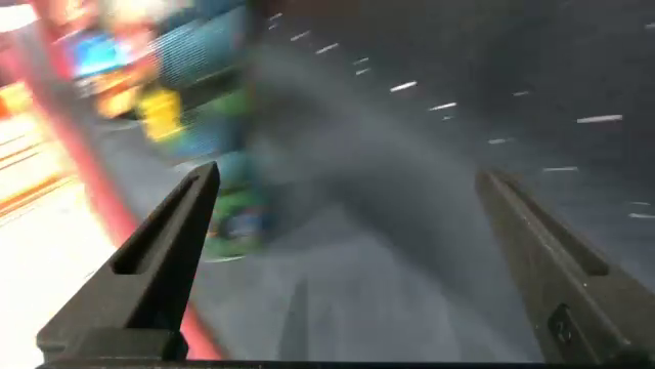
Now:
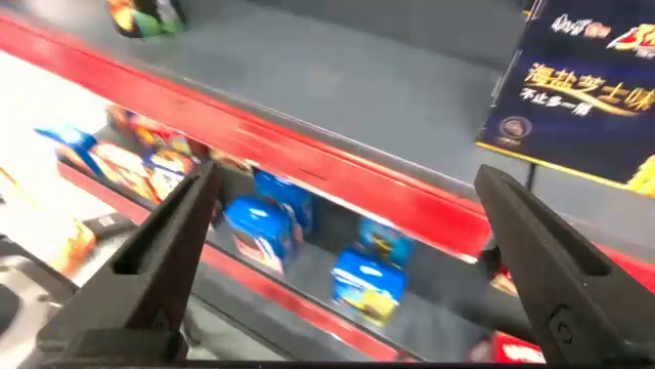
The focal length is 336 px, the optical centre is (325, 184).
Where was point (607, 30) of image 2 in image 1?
out of view
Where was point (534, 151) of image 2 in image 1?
out of view
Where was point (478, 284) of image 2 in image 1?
out of view
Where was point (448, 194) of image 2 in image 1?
out of view
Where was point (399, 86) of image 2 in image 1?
out of view
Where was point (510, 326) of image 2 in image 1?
out of view
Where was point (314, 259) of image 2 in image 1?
out of view
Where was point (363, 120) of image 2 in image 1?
out of view
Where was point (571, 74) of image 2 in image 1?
out of view
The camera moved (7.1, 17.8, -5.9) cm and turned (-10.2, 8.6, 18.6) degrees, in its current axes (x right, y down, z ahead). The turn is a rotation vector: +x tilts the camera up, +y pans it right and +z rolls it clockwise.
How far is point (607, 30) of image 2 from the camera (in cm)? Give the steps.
Same point in image 1: out of view, so can't triangulate
Estimated depth ≈ 15.5 cm
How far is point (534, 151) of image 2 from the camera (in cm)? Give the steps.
Same point in image 1: out of view, so can't triangulate
Estimated depth ≈ 21.5 cm
